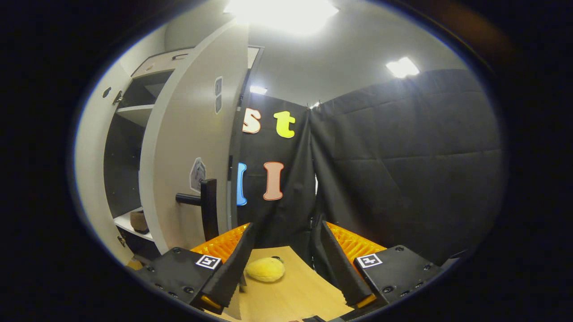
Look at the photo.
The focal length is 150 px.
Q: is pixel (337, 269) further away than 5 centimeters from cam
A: Yep.
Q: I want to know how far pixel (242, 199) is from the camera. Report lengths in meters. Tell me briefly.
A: The camera sees pixel (242, 199) at a depth of 0.919 meters.
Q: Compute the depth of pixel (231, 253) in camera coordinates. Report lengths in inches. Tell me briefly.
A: The distance from the camera to pixel (231, 253) is 3.2 inches.
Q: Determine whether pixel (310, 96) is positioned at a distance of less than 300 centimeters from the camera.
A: Yep.
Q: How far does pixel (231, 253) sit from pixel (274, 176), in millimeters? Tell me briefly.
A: From pixel (274, 176) to pixel (231, 253) it is 1007 millimeters.
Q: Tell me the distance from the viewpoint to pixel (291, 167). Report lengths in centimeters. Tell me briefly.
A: From the lens, pixel (291, 167) is about 118.0 centimeters away.
